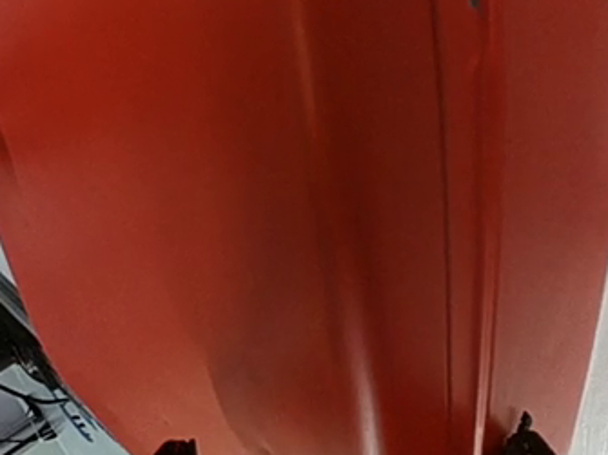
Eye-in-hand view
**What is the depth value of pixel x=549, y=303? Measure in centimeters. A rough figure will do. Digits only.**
9

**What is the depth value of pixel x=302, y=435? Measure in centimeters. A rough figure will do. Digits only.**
9

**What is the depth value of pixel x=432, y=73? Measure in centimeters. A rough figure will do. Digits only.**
6

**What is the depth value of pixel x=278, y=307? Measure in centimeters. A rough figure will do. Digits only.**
8

